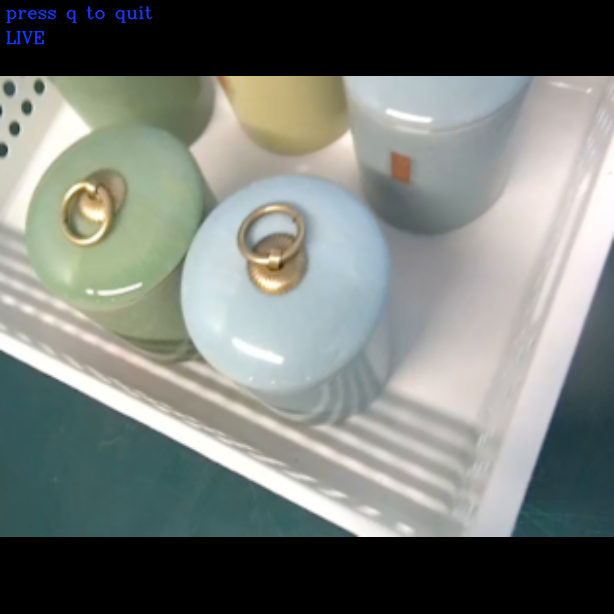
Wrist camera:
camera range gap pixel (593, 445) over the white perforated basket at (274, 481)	6.8 centimeters
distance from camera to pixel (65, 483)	28.4 centimeters
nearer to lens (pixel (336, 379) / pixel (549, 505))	pixel (336, 379)
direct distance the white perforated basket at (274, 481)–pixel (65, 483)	15.9 centimeters
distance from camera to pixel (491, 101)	22.3 centimeters
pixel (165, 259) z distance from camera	22.1 centimeters
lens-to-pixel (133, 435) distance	28.8 centimeters
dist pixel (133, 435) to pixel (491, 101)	22.2 centimeters
